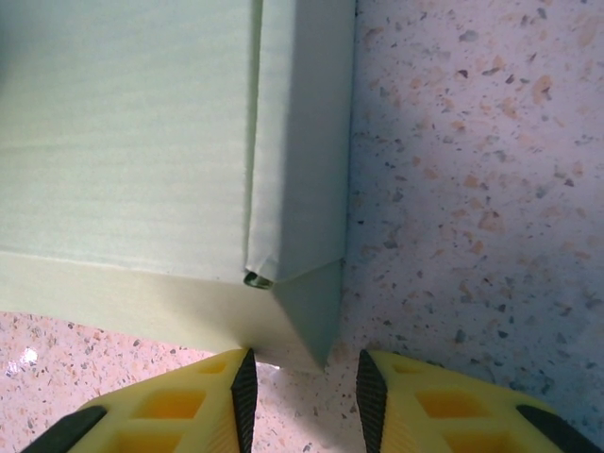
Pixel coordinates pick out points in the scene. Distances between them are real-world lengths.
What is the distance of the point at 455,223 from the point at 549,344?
1.26 inches

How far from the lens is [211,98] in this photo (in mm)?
69

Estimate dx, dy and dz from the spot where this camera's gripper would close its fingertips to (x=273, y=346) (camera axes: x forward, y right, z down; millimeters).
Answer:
(-7, -8, -7)

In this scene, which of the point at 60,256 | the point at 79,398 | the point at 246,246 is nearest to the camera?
the point at 246,246

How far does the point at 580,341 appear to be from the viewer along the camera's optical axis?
0.247 ft

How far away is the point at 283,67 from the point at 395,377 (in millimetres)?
62

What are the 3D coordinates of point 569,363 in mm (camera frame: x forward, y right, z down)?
(76, 56, 28)

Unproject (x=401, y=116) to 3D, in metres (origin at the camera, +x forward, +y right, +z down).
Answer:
(0.089, 0.024, -0.027)

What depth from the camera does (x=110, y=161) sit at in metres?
0.079

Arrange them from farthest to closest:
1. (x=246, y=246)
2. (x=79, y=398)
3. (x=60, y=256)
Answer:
(x=79, y=398) > (x=60, y=256) > (x=246, y=246)

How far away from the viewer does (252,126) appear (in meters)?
0.065

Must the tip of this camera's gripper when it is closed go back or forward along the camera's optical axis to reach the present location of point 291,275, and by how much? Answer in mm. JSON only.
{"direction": "back", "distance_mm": 26}

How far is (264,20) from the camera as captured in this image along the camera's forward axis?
0.216 feet

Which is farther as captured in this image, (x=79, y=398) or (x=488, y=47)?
(x=79, y=398)

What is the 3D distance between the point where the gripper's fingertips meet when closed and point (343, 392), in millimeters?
12

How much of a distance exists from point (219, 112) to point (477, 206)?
59 millimetres

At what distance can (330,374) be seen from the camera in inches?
3.83

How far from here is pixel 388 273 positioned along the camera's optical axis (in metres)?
0.091

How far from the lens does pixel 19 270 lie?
102 millimetres

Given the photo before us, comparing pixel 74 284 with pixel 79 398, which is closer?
pixel 74 284

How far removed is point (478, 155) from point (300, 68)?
4.4 centimetres

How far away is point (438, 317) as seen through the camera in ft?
0.283

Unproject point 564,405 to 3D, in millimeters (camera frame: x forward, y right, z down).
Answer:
(77, 55, 37)

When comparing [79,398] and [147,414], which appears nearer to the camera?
[147,414]

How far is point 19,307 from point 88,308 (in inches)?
2.23

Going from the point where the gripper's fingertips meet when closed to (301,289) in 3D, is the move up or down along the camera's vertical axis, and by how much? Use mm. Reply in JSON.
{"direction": "up", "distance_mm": 23}
